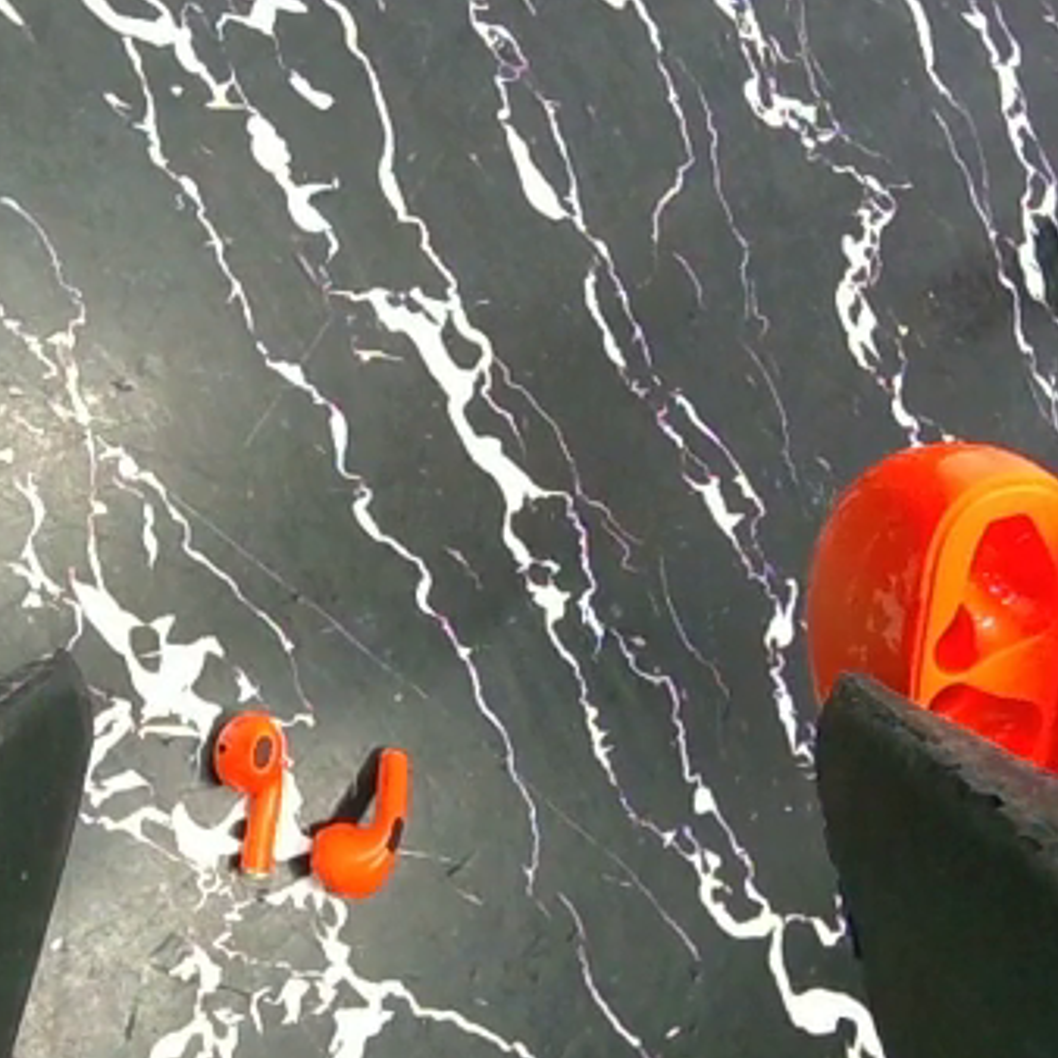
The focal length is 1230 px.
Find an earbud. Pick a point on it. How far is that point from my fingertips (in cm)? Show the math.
Where the fingertips would meet: pixel (444, 700), depth ≈ 14.9 cm
Earbud: pixel (352, 856), depth ≈ 25.0 cm
Ahead = object depth - fingertip depth = 25.0 - 14.9 = 10.1 cm
Right of the fingertips ≈ -2.0 cm
Down from the fingertips ≈ 4.5 cm
Distance = √(ahead² + right² + down²) = √(10.1² + (-2.0)² + 4.5²) = 11.2 cm
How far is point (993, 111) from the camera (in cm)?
44.6
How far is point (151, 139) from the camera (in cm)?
26.0
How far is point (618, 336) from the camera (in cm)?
32.6
